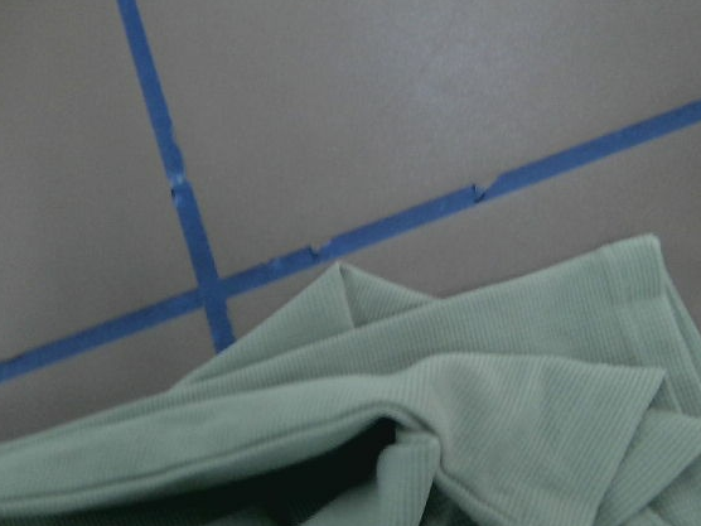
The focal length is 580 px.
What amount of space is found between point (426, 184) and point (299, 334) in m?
0.086

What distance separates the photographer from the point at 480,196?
251 mm

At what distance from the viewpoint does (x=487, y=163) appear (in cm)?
25.7

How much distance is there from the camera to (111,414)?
245 mm

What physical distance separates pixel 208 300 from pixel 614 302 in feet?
0.555

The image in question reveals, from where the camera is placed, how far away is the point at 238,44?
29.9cm

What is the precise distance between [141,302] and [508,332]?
15.9cm

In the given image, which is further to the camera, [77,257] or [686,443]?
[77,257]

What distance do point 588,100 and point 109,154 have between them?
8.98 inches

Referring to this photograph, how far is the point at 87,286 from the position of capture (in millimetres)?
268

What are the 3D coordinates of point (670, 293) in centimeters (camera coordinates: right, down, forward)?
(12.7, 1.2, 22.8)

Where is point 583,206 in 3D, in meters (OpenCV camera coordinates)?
(0.098, -0.024, 0.243)

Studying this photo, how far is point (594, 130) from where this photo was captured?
25.4cm

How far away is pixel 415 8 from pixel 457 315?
158 mm

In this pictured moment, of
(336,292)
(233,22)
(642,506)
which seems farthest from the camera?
(233,22)

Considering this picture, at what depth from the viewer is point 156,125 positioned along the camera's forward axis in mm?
290

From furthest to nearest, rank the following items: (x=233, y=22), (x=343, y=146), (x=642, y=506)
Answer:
(x=233, y=22)
(x=343, y=146)
(x=642, y=506)

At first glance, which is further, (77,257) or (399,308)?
(77,257)

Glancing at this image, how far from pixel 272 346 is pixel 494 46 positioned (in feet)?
0.572

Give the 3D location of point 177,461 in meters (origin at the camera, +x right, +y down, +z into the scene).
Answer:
(-0.065, 0.075, 0.224)

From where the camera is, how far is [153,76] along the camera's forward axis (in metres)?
0.301

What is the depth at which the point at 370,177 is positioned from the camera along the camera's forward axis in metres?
0.263

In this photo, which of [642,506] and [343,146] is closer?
[642,506]
